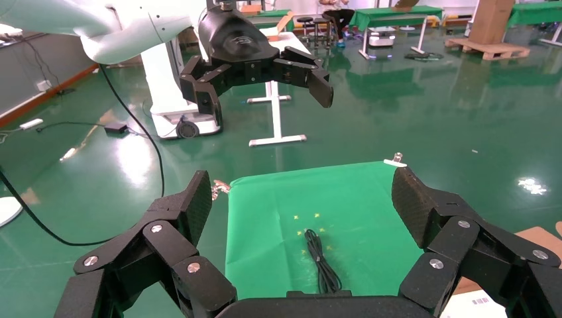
### Looking at this photo, what's the depth of pixel x=478, y=175, in cm? Round it. Spell it out.
ninety-seven centimetres

### how far pixel x=527, y=148 from pixel x=421, y=55
[cm] Round it. Spell it out.
one hundred fifty-one centimetres

### Pixel x=301, y=126 — depth, in cm? Round it. Spell it out.
one hundred thirty-eight centimetres

